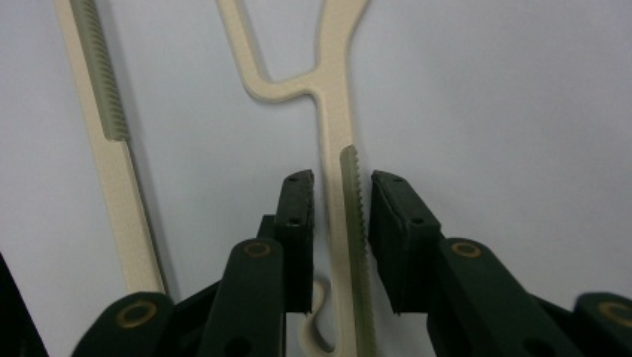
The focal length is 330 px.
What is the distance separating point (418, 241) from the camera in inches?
2.79

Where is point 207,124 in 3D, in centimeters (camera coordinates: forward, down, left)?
(11.5, -1.9, 3.8)

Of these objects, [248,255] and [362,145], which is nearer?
[248,255]

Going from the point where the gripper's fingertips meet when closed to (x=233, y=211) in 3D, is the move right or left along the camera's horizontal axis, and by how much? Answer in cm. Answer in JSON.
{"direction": "left", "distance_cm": 3.3}

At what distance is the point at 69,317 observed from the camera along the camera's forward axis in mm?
94

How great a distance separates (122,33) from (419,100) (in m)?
0.11

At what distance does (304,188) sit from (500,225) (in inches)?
2.77

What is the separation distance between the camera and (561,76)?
0.11 metres

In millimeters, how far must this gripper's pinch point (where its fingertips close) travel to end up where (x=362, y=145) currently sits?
23

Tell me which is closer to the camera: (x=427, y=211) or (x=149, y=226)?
(x=427, y=211)

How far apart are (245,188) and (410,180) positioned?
0.06 metres

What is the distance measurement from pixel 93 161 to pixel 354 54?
0.313 ft

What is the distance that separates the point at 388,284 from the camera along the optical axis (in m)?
0.08

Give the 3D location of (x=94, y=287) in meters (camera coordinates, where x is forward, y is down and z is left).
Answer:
(0.094, 0.032, 0.065)

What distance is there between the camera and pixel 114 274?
0.309ft

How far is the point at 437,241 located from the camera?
0.233 ft

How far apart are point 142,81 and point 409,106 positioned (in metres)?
0.10

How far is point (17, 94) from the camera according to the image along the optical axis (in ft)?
0.39

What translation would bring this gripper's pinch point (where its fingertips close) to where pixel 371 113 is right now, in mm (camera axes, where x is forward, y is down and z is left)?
(1, -29, -11)

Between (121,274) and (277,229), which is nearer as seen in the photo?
(277,229)

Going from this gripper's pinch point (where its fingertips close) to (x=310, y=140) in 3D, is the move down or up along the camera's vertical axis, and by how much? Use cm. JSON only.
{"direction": "up", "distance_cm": 1.8}

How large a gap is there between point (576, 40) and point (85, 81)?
174mm

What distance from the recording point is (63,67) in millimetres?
117

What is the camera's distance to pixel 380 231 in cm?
8.5

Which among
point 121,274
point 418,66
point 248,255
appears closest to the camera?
point 248,255

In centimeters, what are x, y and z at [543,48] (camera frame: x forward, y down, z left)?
(11.4, -4.6, -8.1)

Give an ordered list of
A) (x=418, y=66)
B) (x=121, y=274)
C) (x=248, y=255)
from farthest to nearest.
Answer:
(x=418, y=66) → (x=121, y=274) → (x=248, y=255)
